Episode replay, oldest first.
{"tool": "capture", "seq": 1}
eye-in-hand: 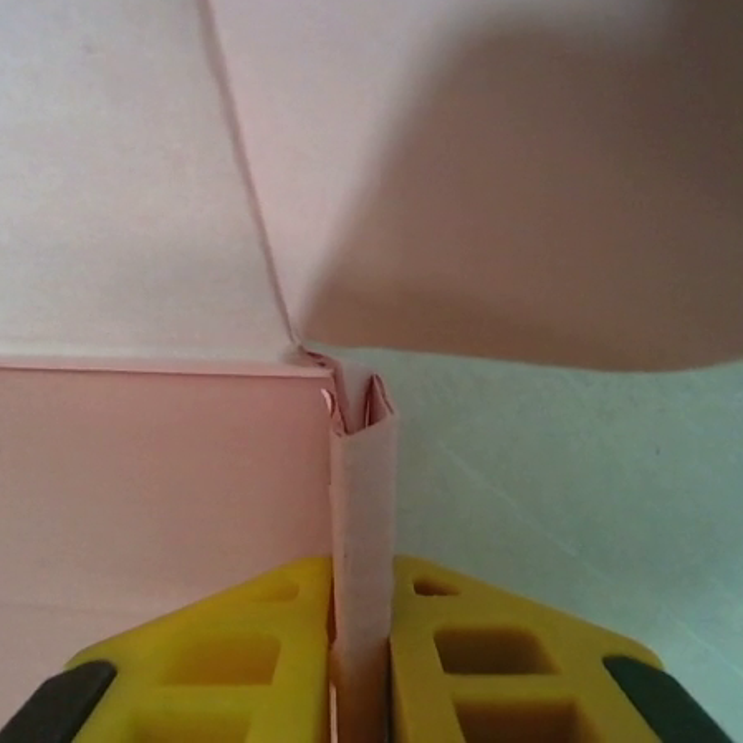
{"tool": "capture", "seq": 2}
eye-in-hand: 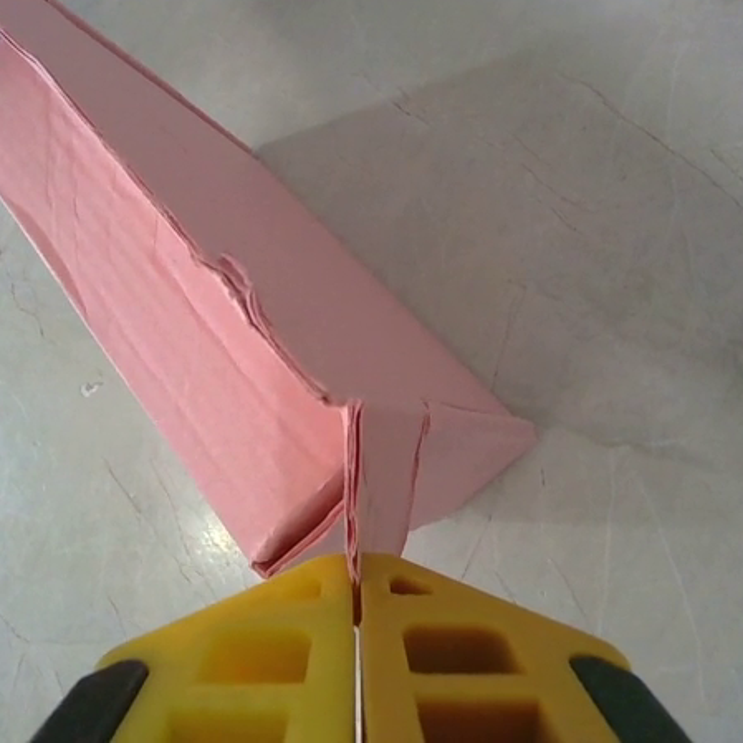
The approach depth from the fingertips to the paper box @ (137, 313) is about 5.4 centimetres.
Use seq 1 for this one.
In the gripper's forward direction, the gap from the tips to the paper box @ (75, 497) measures 2.1 centimetres.
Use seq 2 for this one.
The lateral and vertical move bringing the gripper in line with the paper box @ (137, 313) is 4.4 centimetres to the left and 2.0 centimetres up.
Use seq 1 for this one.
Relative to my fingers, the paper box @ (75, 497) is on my left.
